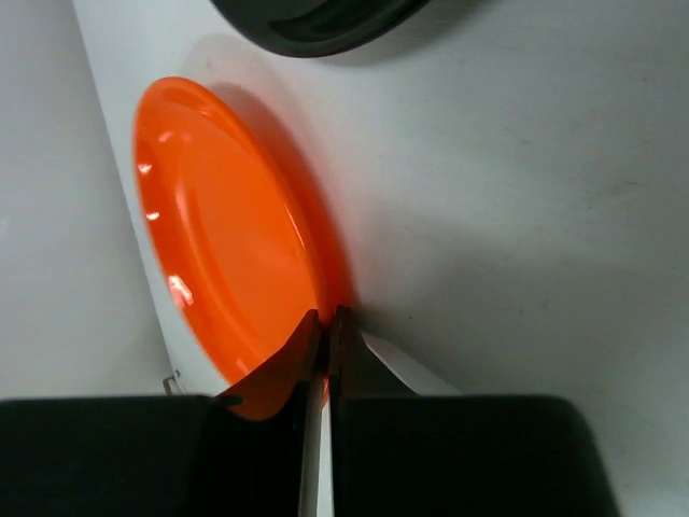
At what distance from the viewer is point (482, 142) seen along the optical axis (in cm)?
8.5

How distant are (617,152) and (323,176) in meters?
0.08

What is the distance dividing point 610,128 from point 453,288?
0.05 metres

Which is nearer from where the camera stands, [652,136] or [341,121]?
[652,136]

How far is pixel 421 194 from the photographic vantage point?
10.3cm

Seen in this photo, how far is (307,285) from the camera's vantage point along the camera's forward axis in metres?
0.15

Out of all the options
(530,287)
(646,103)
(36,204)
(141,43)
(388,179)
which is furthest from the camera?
(36,204)

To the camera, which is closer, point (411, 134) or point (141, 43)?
point (411, 134)

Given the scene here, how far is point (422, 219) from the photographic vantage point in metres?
0.10

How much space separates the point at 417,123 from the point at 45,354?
518 mm

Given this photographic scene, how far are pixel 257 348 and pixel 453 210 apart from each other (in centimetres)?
14.6

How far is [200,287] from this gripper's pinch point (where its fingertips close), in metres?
0.12

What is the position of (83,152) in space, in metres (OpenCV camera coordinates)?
(-0.253, -0.105, 0.404)

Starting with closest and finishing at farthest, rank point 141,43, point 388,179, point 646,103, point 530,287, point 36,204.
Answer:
point 646,103, point 530,287, point 388,179, point 141,43, point 36,204

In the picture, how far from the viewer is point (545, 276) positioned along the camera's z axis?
83 mm

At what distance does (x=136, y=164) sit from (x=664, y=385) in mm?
233

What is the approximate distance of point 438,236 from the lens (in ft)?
0.34

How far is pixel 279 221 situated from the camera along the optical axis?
0.15 meters

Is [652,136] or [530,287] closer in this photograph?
[652,136]

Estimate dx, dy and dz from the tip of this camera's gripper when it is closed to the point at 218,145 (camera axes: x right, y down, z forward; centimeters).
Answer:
(-4.6, -6.5, 2.0)

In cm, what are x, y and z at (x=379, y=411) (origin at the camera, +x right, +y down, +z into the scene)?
(0.3, 1.3, 3.6)

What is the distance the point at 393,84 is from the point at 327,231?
5.4 centimetres

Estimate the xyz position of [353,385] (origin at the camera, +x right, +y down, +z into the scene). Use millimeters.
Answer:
(1, 24, 81)

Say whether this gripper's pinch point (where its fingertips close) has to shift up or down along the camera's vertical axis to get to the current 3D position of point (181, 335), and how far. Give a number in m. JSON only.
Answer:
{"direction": "down", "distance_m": 0.055}

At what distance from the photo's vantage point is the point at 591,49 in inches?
2.53

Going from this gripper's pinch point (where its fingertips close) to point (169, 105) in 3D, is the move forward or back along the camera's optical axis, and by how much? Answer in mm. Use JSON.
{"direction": "forward", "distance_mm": 26}

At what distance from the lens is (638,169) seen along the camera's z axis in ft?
0.21
